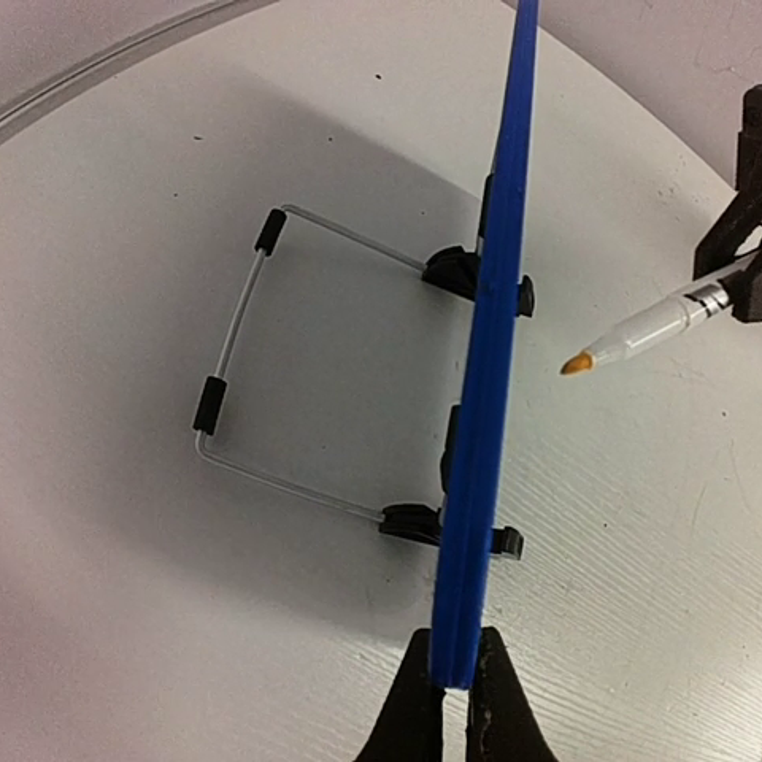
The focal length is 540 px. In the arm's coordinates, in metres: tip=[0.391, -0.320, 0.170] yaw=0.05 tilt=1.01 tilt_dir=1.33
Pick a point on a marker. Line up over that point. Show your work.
Marker: at (702, 300)
Going straight down, the gripper lands at: (316, 638)
Gap right in the image ~ 0.050 m
Gap up in the image ~ 0.074 m
Image right, in the arm's axes = (cos(yaw), sin(yaw)) = (cos(0.05), sin(0.05)) = (0.999, 0.050)
Image up, in the arm's axes = (-sin(yaw), cos(yaw)) = (-0.050, 0.999)
Move = gap right * image right + gap up * image up = 0.050 * (0.999, 0.050) + 0.074 * (-0.050, 0.999) = (0.046, 0.076) m
Goal = tip + move = (0.391, -0.320) + (0.046, 0.076) = (0.437, -0.244) m
Distance to move = sqrt(0.046**2 + 0.076**2) = 0.089 m
Lined up to begin with (within 0.02 m)? 0.089 >= 0.02, so no
